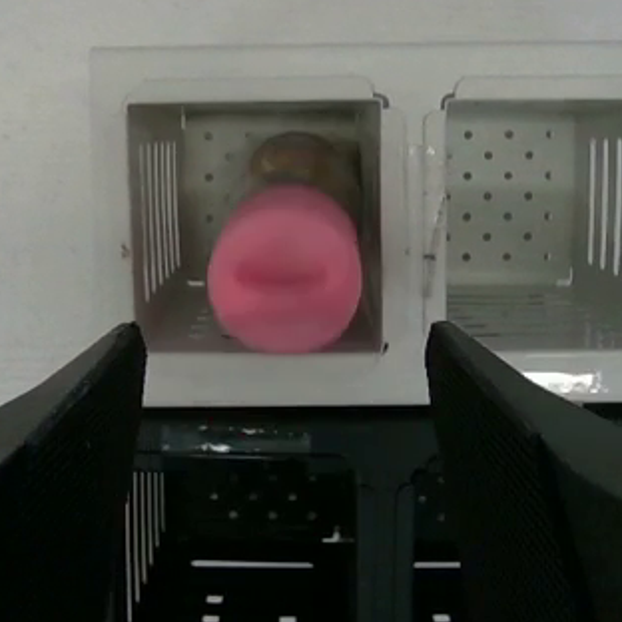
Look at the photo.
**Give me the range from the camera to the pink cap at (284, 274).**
Roughly 7.9 inches from the viewpoint.

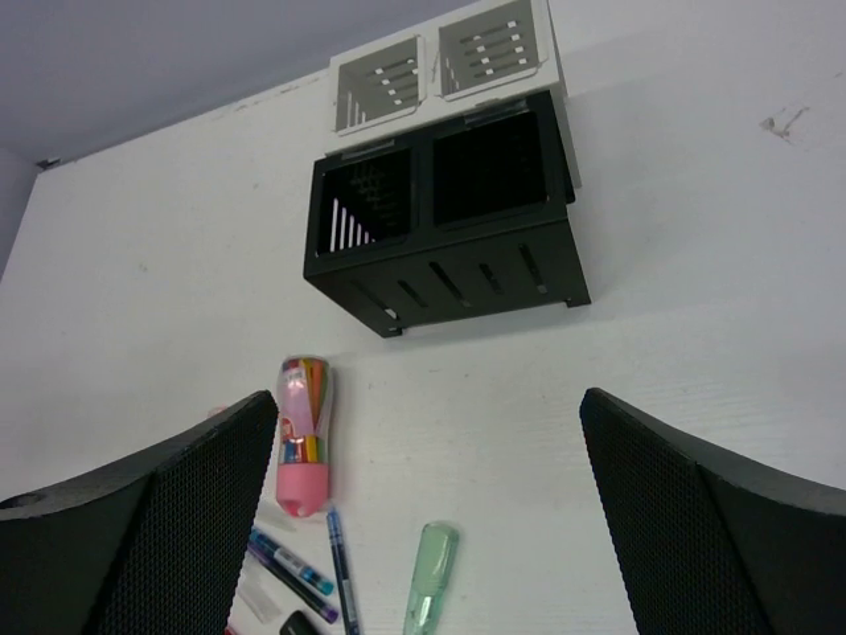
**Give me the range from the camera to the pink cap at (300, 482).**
Roughly 16.6 inches from the viewpoint.

